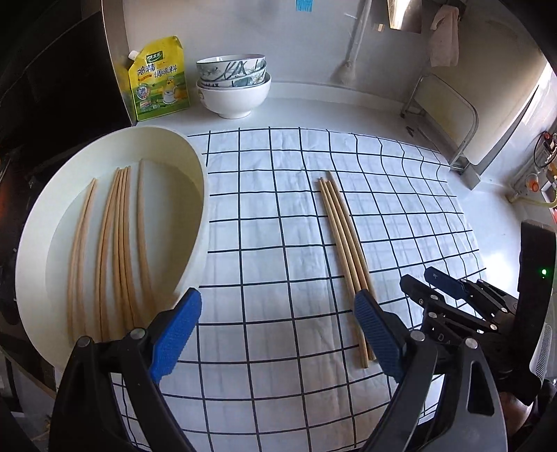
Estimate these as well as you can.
From the camera, the spot at pixel 349,75 is more distant than the spot at pixel 203,213 by 20.5 cm.
The range from the camera to the spot at pixel 203,99 is 29.6 cm.
The distance from the camera to the spot at pixel 247,121 is 35.4 cm.
Relative to the camera, the spot at pixel 332,264 sits at a depth of 22.9 cm.
Of the spot at pixel 152,346 and the spot at pixel 460,258, the camera is closer to the spot at pixel 152,346.
From the spot at pixel 247,121 to the spot at pixel 332,264 it is 29.6 cm.
The distance separating the spot at pixel 460,258 and the spot at pixel 203,213 is roughly 36.2 cm.
